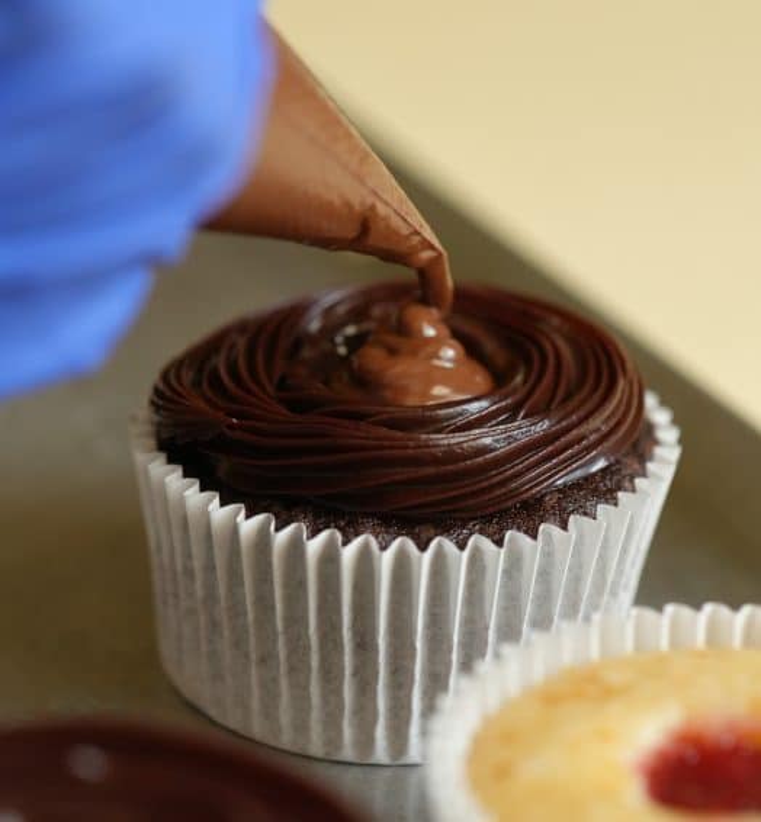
**If I'm looking through this camera, how far away is the white paper cupcake liner at (363, 607) in meters?**
Approx. 0.284 m.

**Estimate the camera's range to pixel (741, 315). I need it in meters.**
Approx. 0.381 m.

**Camera distance of pixel (45, 601) in meters?**
Approx. 0.327 m.

**Quick one: depth of pixel (115, 664) in meters?**
Approx. 0.315 m.

**Not the pixel distance, the real one: how far is the white paper cupcake liner at (363, 607) from pixel (45, 601) in meters?**
Approx. 0.063 m.

